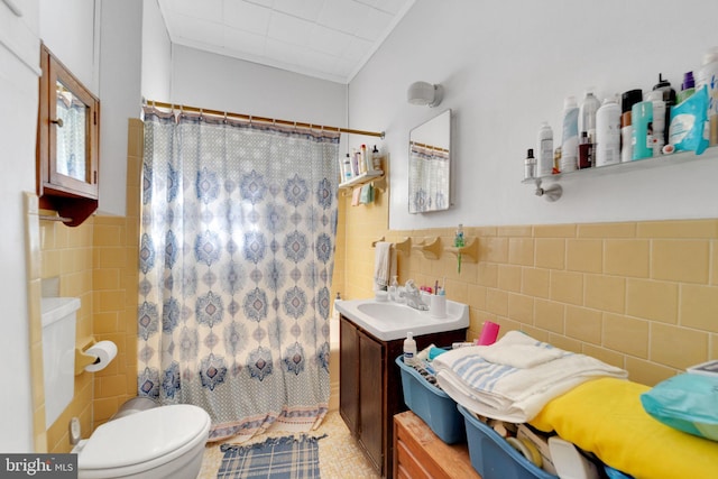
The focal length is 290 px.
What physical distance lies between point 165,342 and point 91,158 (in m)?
1.10

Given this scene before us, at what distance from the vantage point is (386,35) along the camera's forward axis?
2342 millimetres

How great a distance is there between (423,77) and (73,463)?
2369 mm

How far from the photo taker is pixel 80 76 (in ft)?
4.87

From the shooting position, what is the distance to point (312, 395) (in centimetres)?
207

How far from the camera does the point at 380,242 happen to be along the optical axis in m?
2.21

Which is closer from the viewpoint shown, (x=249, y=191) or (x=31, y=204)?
(x=31, y=204)

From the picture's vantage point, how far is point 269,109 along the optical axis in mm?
2850

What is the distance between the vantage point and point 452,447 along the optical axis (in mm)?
1015

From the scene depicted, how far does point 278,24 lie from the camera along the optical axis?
7.53 feet

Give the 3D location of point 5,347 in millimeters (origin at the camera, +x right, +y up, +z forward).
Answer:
(-710, -216, 587)

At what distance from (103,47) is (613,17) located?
2430 millimetres

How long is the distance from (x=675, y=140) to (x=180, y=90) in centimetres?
319

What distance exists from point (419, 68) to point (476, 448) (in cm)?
207

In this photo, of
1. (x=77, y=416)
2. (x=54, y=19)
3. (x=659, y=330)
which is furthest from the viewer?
(x=77, y=416)

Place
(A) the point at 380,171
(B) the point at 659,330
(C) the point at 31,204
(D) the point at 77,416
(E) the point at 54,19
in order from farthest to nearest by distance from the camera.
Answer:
(A) the point at 380,171 → (D) the point at 77,416 → (E) the point at 54,19 → (B) the point at 659,330 → (C) the point at 31,204

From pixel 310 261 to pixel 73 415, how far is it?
145 cm

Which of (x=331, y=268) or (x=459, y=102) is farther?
(x=331, y=268)

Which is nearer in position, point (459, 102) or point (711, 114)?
point (711, 114)

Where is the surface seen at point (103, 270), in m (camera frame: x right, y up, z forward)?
(-1.50, -0.18, 1.72)

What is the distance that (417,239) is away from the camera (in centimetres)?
195

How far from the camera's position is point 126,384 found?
1.75 meters

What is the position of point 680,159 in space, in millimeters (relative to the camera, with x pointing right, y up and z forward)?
(888, 220, 809)
